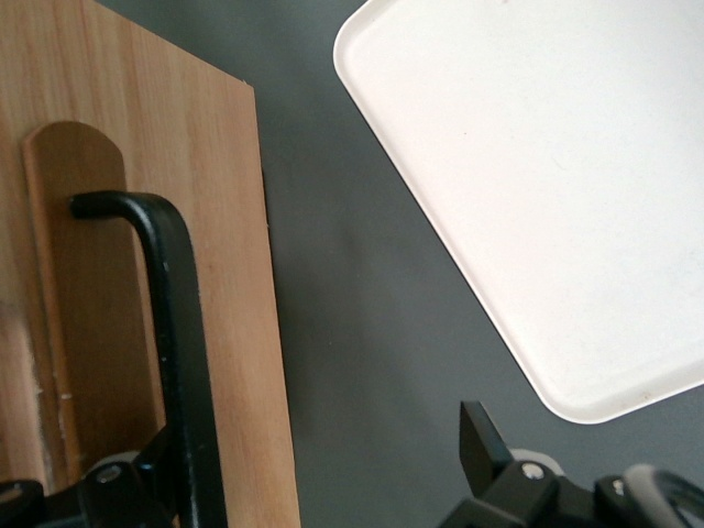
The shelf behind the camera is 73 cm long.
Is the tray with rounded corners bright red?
No, it's white.
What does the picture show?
A wooden panel with a curved black handle sits beside a white tray on a dark grey surface, with black gripper parts at the bottom edge.
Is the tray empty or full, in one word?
Empty
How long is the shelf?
The shelf is 73 cm long.
How far into the scene is the black handle @ [179, 330], counting from the camera? Report lengths in meters. Round it.
The black handle @ [179, 330] sits about 0.12m away.
